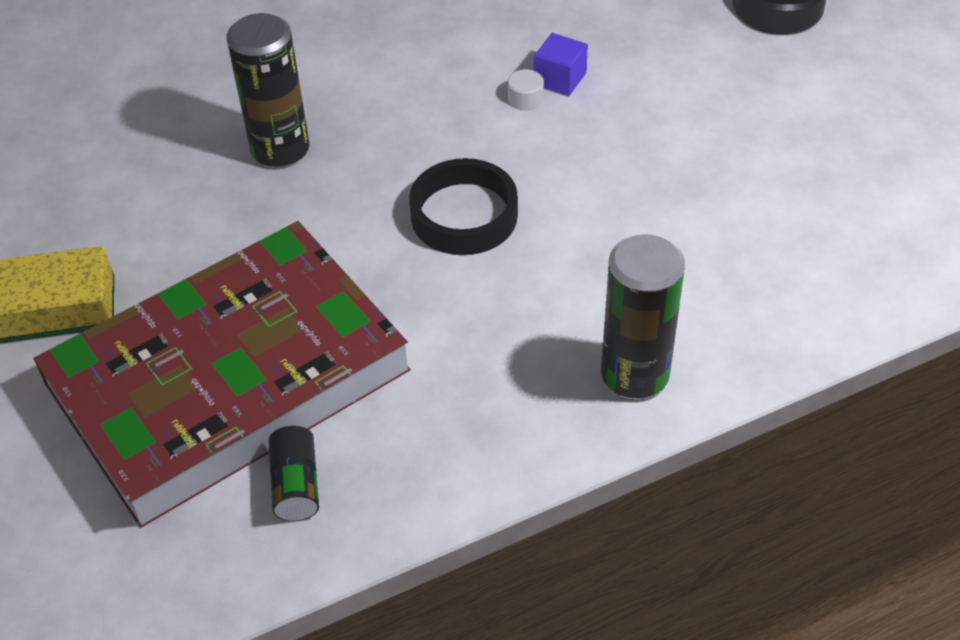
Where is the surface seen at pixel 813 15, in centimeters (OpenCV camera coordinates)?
(31.7, -28.9, 128.9)

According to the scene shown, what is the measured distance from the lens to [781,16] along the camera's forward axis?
4.198 feet

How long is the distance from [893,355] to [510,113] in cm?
40.9

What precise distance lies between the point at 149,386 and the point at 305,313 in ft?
0.425

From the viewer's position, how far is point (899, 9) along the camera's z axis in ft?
4.330

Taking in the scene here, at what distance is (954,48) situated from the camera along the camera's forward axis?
1281mm

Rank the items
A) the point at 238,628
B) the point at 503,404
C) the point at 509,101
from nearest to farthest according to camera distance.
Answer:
the point at 238,628
the point at 503,404
the point at 509,101

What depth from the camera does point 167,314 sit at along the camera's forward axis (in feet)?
3.442

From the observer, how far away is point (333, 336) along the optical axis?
1031 millimetres

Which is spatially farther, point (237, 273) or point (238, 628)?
point (237, 273)

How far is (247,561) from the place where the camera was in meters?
0.950

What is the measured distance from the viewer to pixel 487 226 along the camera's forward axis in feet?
3.661

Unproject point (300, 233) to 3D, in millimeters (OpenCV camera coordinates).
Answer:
(-146, -70, 1100)

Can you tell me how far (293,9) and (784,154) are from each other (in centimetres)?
50.3

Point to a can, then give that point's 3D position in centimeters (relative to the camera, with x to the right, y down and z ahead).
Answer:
[269,89], at (-17.5, -19.1, 112.7)

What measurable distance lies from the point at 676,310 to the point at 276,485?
0.309 metres

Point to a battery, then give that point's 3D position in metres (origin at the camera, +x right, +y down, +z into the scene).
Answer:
(293, 473), at (-0.131, 0.108, 0.956)

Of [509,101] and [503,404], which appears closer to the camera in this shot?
[503,404]

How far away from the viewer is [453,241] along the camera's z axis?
43.96 inches
